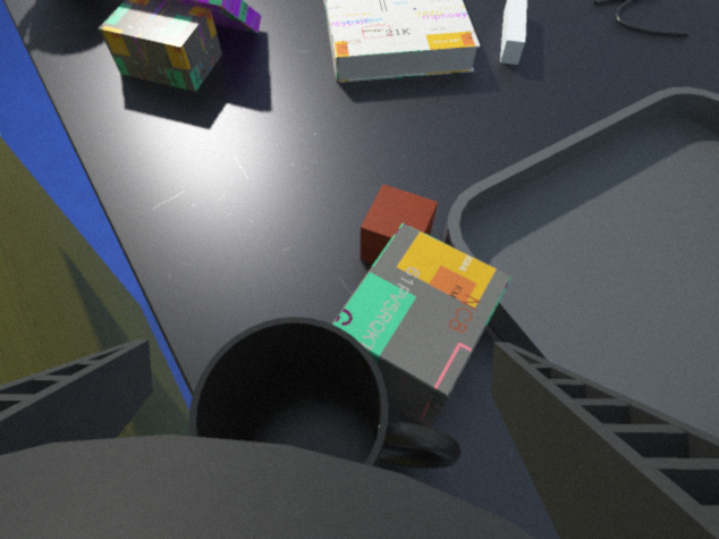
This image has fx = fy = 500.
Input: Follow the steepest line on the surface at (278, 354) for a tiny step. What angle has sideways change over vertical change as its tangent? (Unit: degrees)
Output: 0 degrees
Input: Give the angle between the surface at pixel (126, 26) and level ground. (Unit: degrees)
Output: 0 degrees
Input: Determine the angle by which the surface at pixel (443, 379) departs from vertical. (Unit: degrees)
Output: 90 degrees
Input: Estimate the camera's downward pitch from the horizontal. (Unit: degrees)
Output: 59 degrees
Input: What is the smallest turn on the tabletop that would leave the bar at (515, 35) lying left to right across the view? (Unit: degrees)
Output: 79 degrees
